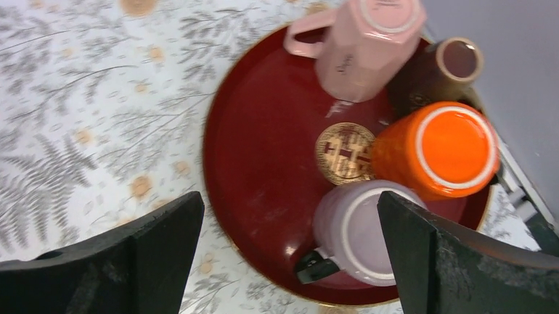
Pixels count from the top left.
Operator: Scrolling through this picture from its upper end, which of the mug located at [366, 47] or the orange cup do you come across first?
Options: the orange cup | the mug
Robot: the mug
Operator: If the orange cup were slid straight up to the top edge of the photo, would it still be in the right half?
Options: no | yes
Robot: yes
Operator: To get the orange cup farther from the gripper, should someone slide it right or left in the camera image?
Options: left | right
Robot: right
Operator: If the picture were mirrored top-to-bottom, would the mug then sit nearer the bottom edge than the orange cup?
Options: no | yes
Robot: yes
